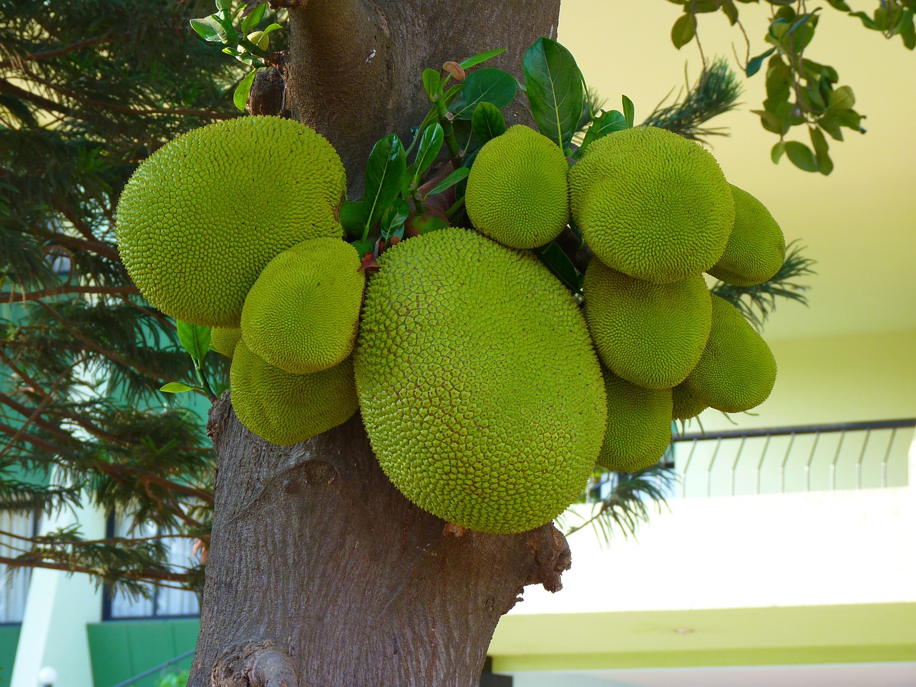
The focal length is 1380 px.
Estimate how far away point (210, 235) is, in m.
1.488
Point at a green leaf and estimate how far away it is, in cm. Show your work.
Location: (553, 90)
Edges: (543, 39), (564, 149)
Apparent span = sqrt((564 - 543)**2 + (149 - 39)**2) = 112 px
Actual span ~ 13.9 cm
Distance = focal length * actual span / apparent span = 1380 * 13.9 / 112 = 171.3 cm
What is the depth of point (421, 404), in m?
1.439
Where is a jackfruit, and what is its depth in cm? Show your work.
Location: (478, 382)
Edges: (426, 234), (530, 527)
Apparent span = sqrt((530 - 426)**2 + (527 - 234)**2) = 311 px
Actual span ~ 33.2 cm
Distance = focal length * actual span / apparent span = 1380 * 33.2 / 311 = 147.3 cm
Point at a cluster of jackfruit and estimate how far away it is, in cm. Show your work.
Location: (461, 305)
Edges: (127, 264), (768, 351)
Apparent span = sqrt((768 - 127)**2 + (351 - 264)**2) = 647 px
Actual span ~ 70.8 cm
Distance = focal length * actual span / apparent span = 1380 * 70.8 / 647 = 151.0 cm
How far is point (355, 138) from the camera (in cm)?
172.1
